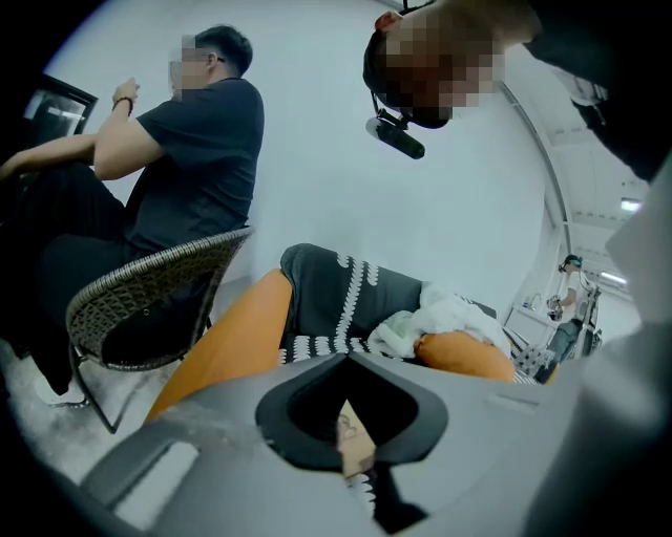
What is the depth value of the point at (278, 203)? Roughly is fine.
approximately 519 millimeters

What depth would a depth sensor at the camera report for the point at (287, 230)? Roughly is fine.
approximately 545 millimeters

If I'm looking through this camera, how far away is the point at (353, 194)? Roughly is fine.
approximately 569 millimeters

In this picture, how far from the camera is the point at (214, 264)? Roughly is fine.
approximately 231 millimeters

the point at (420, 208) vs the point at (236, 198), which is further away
the point at (420, 208)

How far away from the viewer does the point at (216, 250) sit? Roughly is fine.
approximately 210 millimeters

